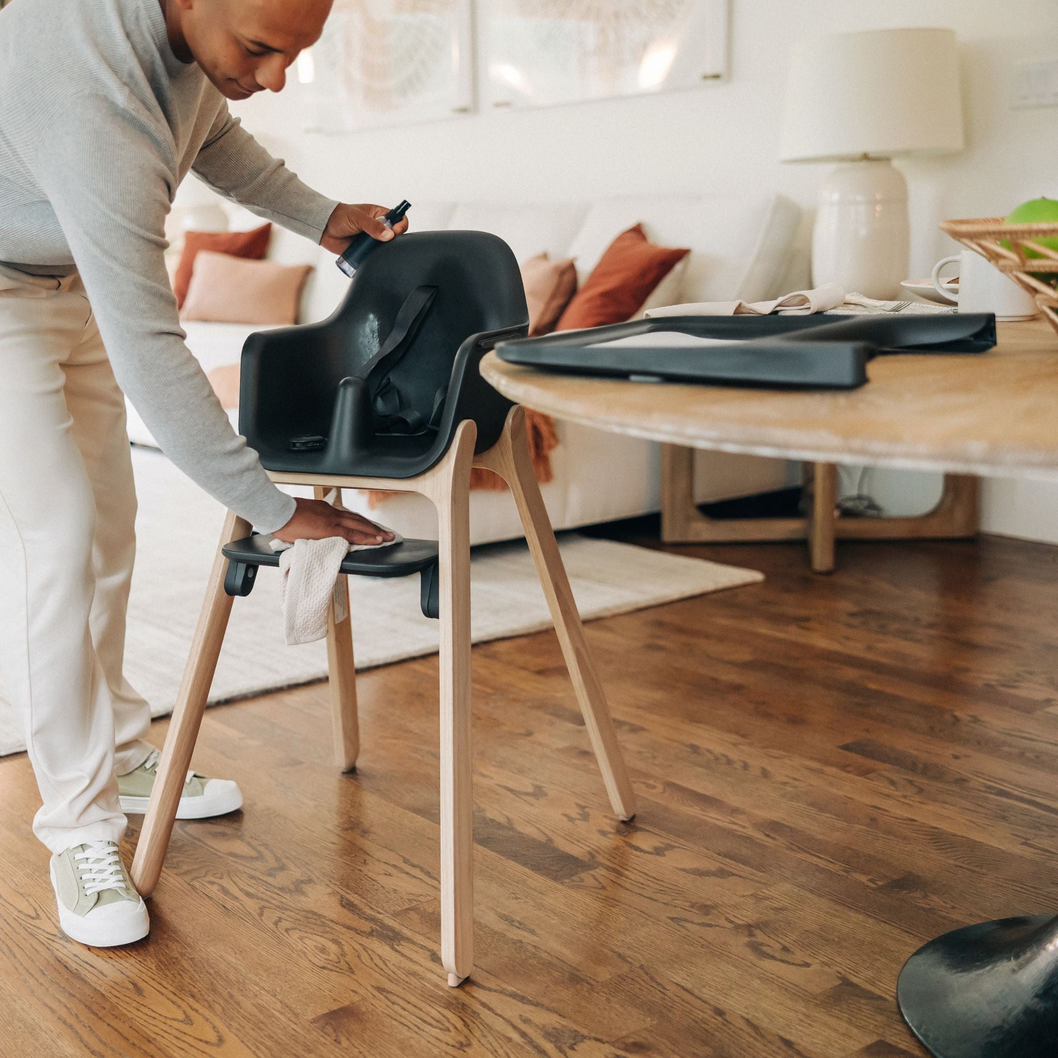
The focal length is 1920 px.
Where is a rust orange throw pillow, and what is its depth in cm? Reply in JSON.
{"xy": [620, 281], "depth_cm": 473.6}
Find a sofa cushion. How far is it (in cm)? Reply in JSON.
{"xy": [710, 235], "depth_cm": 490.3}
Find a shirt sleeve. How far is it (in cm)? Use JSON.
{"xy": [141, 298], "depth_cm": 254.9}
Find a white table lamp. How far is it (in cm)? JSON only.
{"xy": [866, 135], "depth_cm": 436.6}
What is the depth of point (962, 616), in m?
4.052
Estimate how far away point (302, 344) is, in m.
2.907
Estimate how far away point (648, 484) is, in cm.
485.8
